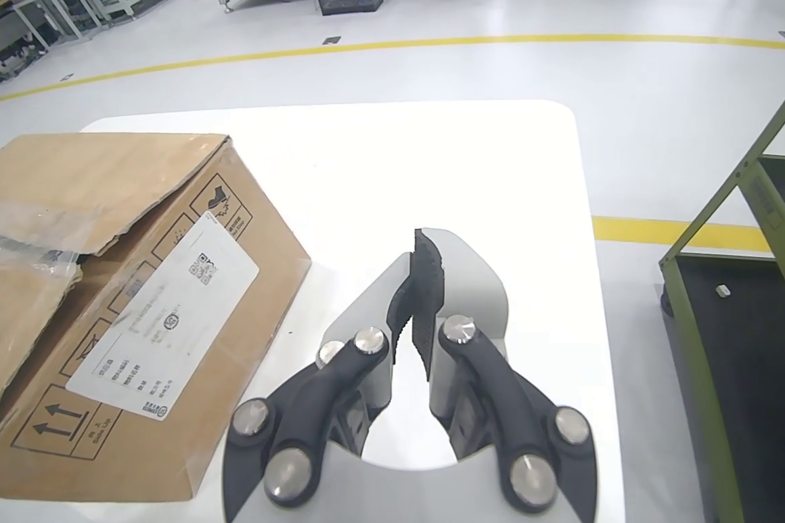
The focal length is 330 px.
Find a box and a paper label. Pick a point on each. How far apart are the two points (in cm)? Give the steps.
Box: pixel (151, 273), depth ≈ 19.2 cm
Paper label: pixel (146, 357), depth ≈ 19.6 cm
Difference in the image plane ≈ 5.4 cm
Depth difference = 19.6 − 19.2 = 0.4 cm
Total distance = √(difference in the image plane² + depth difference²) = √(5.4² + 0.4²) = 5.4 cm
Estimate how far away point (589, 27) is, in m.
1.87
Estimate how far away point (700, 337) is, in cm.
68.5
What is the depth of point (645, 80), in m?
1.50
